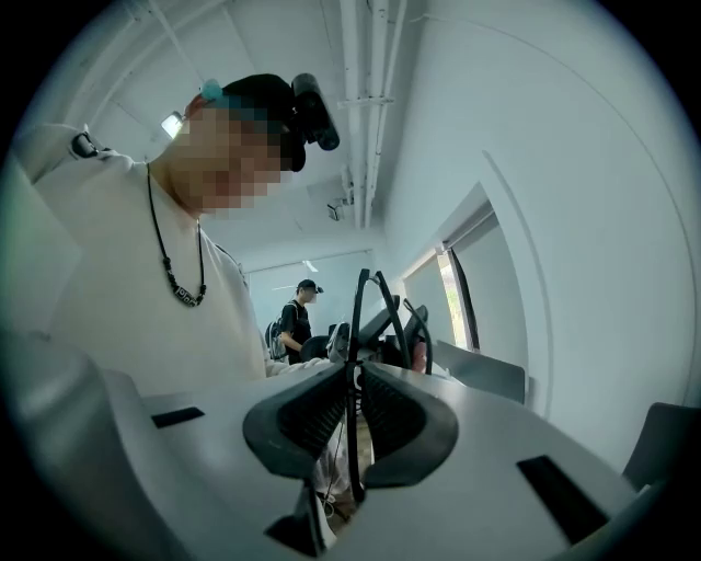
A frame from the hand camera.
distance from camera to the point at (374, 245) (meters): 2.724
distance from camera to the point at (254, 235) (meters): 2.845
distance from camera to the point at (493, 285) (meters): 0.838
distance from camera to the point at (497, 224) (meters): 0.727
